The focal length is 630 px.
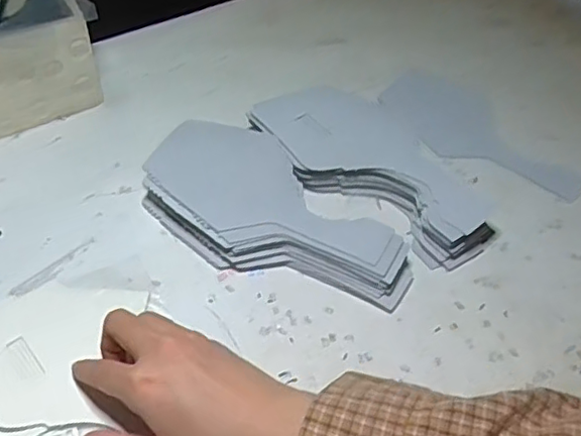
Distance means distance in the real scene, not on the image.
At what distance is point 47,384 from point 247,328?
131 mm

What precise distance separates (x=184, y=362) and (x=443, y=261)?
0.22 m

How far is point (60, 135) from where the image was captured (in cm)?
55.5

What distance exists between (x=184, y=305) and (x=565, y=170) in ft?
1.15

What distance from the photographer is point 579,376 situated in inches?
16.07

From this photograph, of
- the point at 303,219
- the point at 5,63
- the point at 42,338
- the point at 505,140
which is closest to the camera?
the point at 42,338

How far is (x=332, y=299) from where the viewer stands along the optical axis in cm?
44.9

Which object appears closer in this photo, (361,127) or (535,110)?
(361,127)

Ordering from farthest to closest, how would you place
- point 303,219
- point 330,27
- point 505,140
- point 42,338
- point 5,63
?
point 330,27, point 505,140, point 5,63, point 303,219, point 42,338

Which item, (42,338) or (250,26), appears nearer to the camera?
(42,338)

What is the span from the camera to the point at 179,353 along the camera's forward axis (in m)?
0.34

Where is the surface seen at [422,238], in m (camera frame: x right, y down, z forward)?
(0.101, 0.016, 0.481)

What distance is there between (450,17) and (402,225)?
0.34 m

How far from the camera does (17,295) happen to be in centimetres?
43.9

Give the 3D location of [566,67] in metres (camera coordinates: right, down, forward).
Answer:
(0.285, -0.156, 0.655)

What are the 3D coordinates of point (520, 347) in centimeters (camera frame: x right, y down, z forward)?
(15.4, 8.7, 42.3)

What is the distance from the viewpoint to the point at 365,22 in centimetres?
71.1

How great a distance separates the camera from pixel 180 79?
625mm

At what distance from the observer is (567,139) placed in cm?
57.6

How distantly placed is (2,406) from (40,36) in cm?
30.4

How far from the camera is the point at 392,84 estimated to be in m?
0.61

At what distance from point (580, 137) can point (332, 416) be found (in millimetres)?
397
